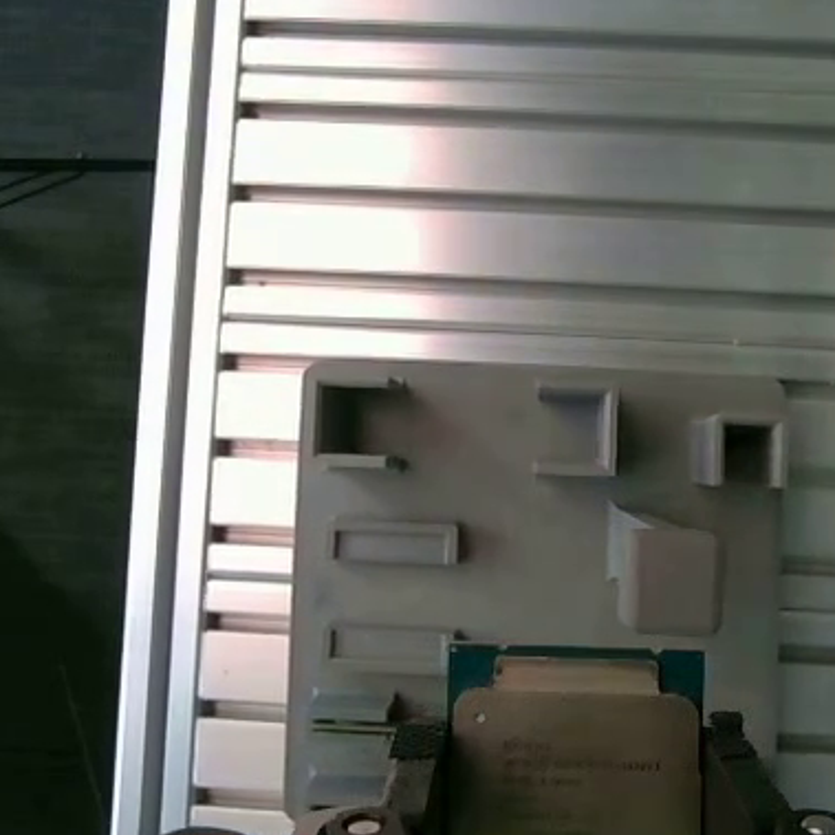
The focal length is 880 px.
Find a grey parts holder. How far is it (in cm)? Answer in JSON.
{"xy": [547, 483], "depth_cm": 39.3}
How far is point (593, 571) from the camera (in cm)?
39.1
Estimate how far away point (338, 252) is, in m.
0.409
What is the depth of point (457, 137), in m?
0.410
